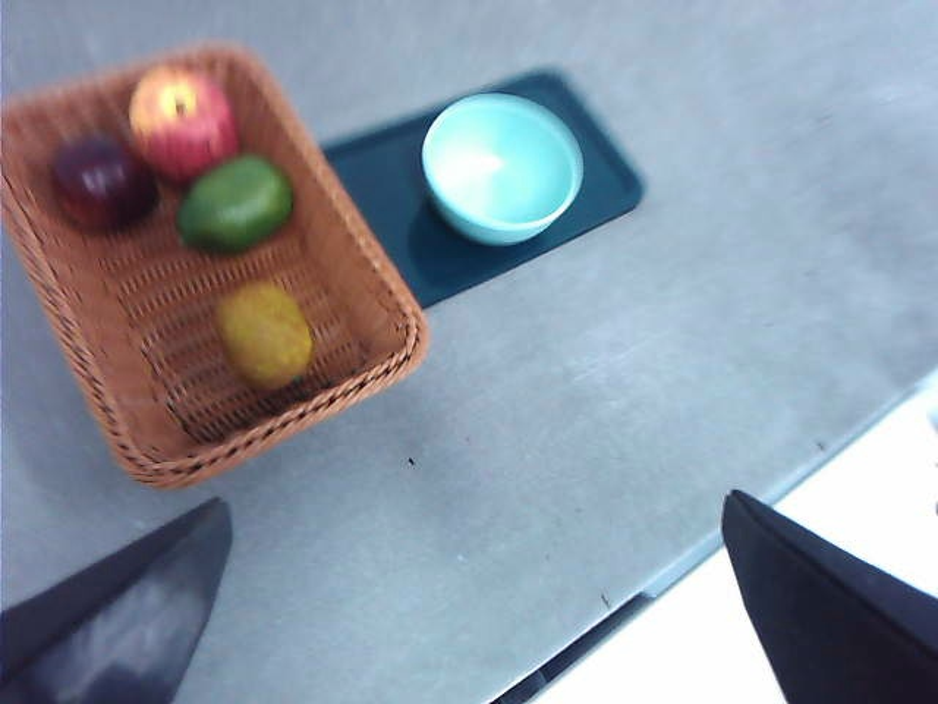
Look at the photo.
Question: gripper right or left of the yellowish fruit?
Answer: right

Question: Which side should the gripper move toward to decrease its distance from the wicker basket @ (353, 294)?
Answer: left

